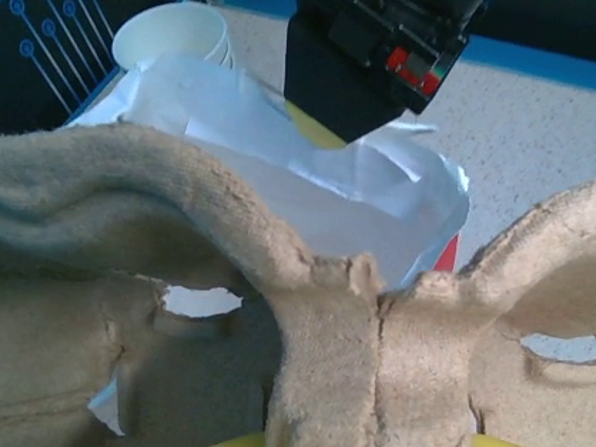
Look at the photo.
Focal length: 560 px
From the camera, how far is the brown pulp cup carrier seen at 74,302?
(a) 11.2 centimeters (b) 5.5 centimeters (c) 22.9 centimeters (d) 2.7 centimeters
(a) 11.2 centimeters
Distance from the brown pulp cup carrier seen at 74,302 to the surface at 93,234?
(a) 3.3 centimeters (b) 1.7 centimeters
(a) 3.3 centimeters
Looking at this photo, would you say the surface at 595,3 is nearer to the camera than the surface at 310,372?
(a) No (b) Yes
(a) No
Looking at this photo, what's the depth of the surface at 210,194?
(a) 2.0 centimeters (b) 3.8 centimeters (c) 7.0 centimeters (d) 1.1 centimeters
(c) 7.0 centimeters
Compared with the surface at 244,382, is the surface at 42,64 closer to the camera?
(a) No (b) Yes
(a) No
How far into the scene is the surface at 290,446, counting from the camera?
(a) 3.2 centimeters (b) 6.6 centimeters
(b) 6.6 centimeters
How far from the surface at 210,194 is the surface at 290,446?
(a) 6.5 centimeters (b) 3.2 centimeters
(b) 3.2 centimeters
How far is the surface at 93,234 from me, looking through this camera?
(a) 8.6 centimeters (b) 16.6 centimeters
(a) 8.6 centimeters
